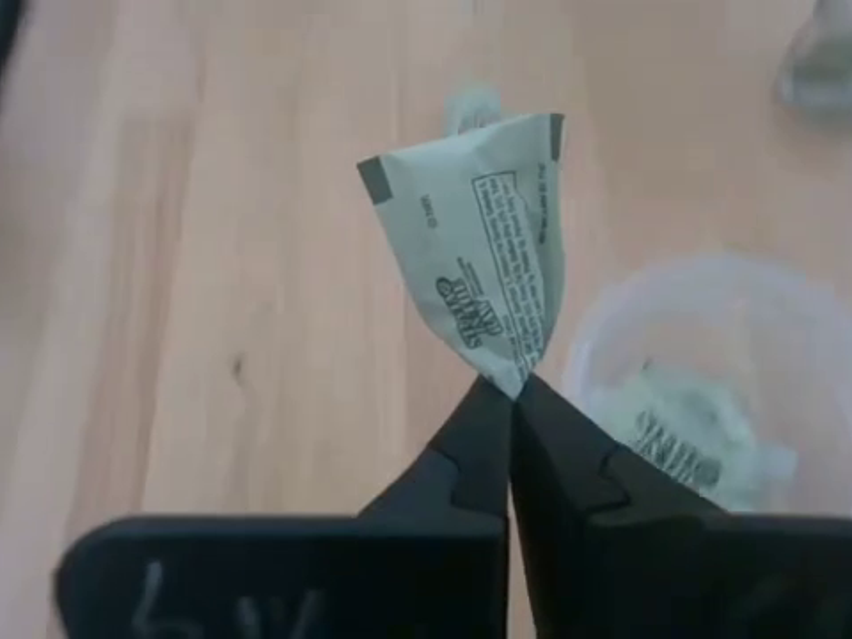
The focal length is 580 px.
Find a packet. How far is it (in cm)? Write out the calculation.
Location: (462, 189)
Endpoints: (458, 136), (527, 375)
Size in pixels = √((527 − 458)² + (375 − 136)²) = 249 px
Real size ≈ 4.0 cm
Depth = focal length × real size / size in pixels = 580 × 4.0 / 249 = 9.3 cm
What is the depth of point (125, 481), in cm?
19.6
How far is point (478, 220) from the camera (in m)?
0.092
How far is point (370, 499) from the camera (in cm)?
19.9
